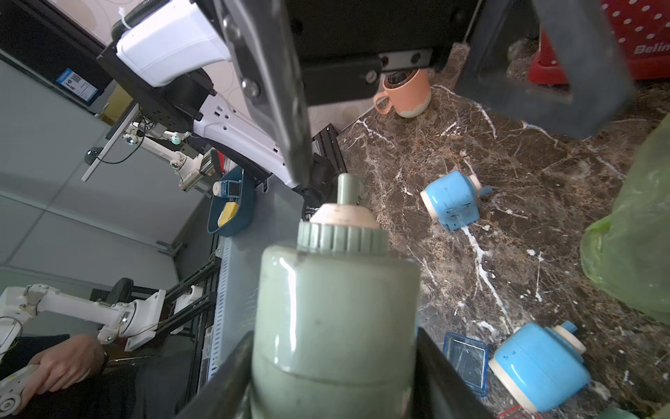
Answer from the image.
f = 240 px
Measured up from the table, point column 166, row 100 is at three hundred seventy-three millimetres.
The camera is four hundred nine millimetres above the table.
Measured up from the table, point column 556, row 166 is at zero millimetres.
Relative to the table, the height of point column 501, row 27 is three hundred twenty-eight millimetres.
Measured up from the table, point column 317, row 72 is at three hundred sixty millimetres.
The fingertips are three hundred nineteen millimetres off the table.
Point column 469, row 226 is zero millimetres above the table.
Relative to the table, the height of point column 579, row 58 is three hundred thirty-one millimetres.
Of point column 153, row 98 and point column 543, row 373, point column 153, row 98 is higher.
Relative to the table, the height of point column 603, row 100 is three hundred twenty-five millimetres.
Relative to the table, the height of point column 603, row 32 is three hundred thirty-five millimetres.
